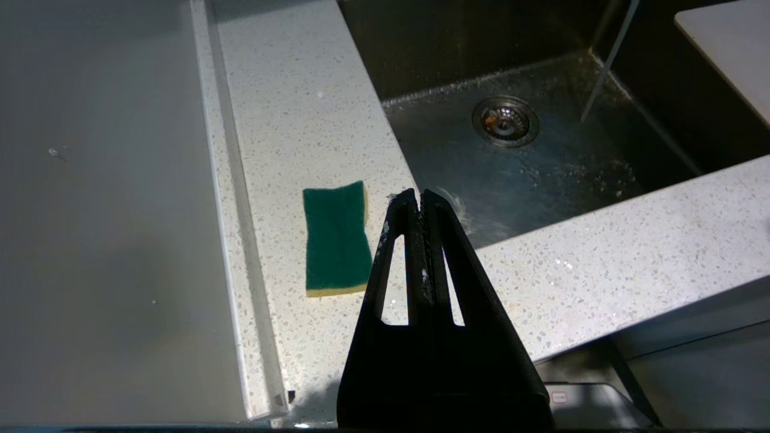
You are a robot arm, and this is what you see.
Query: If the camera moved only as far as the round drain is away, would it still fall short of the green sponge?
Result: no
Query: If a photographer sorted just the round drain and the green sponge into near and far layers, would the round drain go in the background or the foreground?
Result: the background
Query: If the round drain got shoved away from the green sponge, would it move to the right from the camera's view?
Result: yes
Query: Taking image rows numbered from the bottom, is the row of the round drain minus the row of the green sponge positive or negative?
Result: positive
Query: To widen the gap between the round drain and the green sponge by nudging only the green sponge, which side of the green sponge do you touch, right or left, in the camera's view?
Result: right
